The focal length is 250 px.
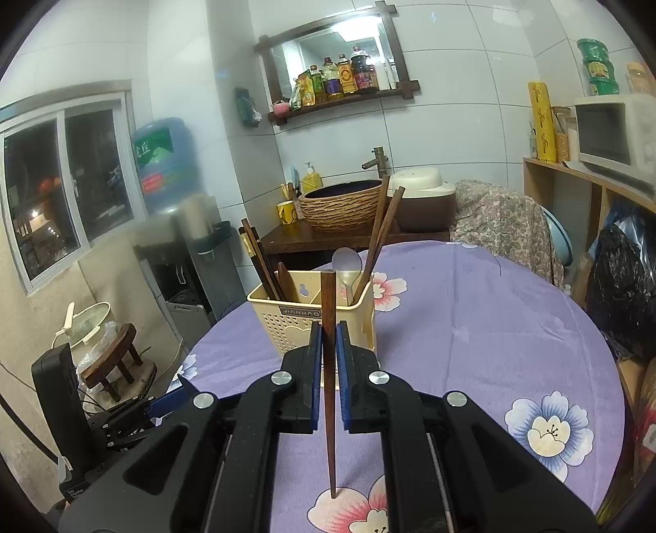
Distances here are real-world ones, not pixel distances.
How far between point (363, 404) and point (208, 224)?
0.980 meters

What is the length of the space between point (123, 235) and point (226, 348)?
3.008 ft

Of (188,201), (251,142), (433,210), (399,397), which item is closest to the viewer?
(399,397)

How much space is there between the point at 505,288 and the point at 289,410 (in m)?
0.495

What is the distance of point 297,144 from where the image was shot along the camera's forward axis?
1213 mm

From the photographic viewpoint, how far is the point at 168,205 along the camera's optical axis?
2.908 feet

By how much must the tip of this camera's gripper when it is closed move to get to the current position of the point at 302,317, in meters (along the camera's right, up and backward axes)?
(-0.029, -0.019, -0.138)

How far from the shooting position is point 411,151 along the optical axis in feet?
3.498

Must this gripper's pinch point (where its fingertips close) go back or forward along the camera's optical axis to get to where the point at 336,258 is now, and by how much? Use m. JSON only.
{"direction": "forward", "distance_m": 0.158}

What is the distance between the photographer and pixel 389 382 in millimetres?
74

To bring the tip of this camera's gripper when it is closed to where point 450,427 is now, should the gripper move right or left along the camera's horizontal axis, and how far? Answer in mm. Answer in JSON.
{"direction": "right", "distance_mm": 33}

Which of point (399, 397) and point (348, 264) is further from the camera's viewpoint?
point (348, 264)

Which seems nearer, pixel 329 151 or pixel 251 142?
pixel 251 142

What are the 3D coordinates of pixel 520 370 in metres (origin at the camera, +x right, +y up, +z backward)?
(0.265, -0.145, -0.250)

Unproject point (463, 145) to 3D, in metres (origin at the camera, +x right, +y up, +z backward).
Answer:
(0.633, 0.563, -0.968)

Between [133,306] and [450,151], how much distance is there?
165.5 centimetres

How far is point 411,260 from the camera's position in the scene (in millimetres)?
583

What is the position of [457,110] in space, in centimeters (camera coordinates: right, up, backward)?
(59.9, 71.5, -89.6)

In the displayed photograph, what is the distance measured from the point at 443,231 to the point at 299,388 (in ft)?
2.621

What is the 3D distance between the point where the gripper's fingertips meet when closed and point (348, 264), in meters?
0.160

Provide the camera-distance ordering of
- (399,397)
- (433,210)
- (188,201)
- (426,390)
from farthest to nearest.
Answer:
(188,201), (433,210), (426,390), (399,397)

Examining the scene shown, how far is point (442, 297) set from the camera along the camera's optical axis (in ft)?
1.452

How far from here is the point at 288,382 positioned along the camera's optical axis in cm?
7.1

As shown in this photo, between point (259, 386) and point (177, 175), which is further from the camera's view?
point (177, 175)

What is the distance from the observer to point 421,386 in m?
0.290

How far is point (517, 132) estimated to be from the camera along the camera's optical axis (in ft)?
2.709

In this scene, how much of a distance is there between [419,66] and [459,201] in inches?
27.23
